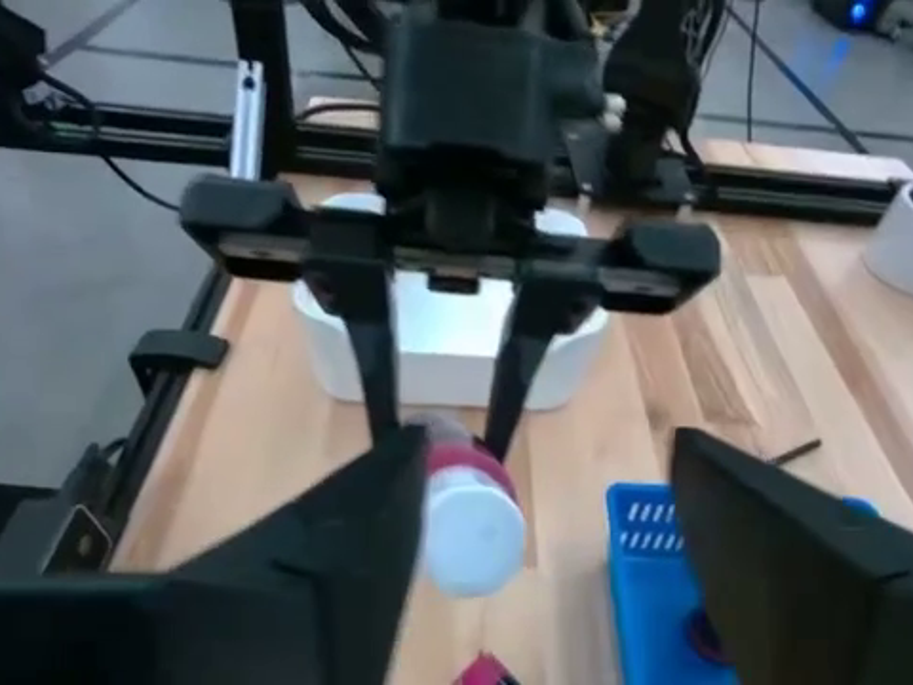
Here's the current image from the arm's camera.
If the hand keeps moving straight where it points, how far until the fingertips are level with the blue square rack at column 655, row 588?
Still 18.6 cm.
If the hand keeps moving straight where it points, how far until the fingertips are level with the white cap?
Still 2.3 cm.
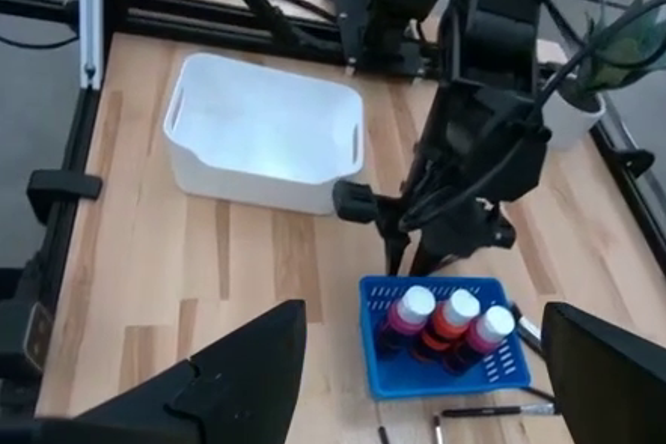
If the hand keeps moving straight where it points, how far until the fingertips are level with the bottle at column 458, row 309?
Still 27.5 cm.
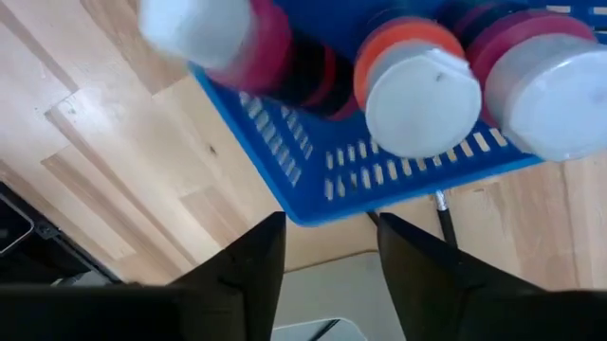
If the hand keeps moving straight where it points, how far until the fingertips are level with the blue rack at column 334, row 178?
Still 6.7 cm.
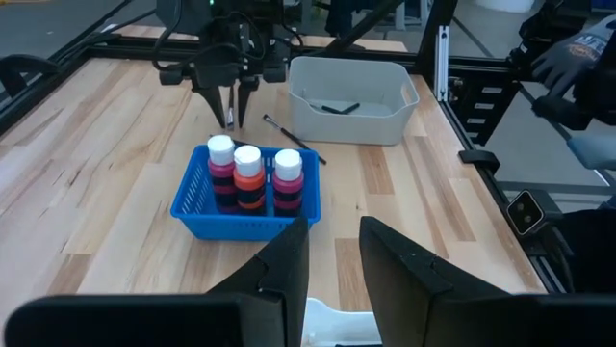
If the hand keeps moving straight where it points, how far until the fingertips are level with the blue basket at column 213, row 226?
Still 19.5 cm.
